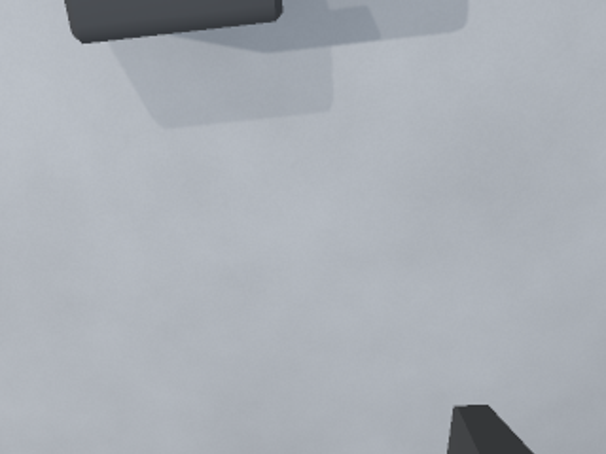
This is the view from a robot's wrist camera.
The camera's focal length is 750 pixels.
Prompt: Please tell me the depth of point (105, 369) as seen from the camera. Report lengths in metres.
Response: Roughly 0.237m

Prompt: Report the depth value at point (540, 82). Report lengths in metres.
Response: Roughly 0.207m

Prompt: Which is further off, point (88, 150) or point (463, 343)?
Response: Point (463, 343)

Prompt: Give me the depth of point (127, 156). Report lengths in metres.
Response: Roughly 0.207m

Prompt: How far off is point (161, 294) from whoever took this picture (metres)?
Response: Roughly 0.226m

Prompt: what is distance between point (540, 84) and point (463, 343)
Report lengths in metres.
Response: Roughly 0.082m

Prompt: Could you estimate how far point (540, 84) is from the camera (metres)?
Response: Roughly 0.207m

